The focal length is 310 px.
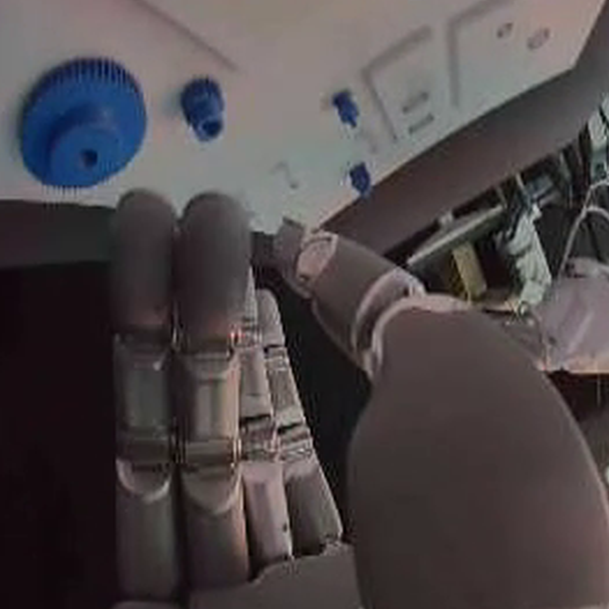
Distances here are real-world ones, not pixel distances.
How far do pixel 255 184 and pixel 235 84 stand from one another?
0.330 feet

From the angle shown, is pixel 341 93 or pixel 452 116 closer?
pixel 341 93

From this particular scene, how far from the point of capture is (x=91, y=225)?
0.20m

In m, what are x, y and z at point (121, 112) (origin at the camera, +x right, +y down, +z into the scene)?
(-0.085, -0.073, 0.125)

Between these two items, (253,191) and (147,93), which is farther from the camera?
(253,191)

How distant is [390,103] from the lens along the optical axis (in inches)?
8.83

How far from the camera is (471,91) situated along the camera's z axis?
246mm

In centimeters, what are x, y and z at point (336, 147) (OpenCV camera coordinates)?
(2.6, -11.2, 26.8)

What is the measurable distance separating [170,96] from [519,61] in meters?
0.28

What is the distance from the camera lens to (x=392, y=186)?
1.287 ft

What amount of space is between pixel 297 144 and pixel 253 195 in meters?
0.06

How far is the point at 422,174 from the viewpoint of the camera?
396 millimetres

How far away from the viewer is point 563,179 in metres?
0.60

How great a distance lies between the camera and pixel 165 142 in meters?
0.17

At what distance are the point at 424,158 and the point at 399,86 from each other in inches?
6.48

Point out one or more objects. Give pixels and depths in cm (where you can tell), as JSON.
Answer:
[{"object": "small blue knob", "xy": [207, 107], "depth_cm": 15.0}, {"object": "blue gear", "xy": [84, 123]}]

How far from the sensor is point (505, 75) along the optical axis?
0.761 feet
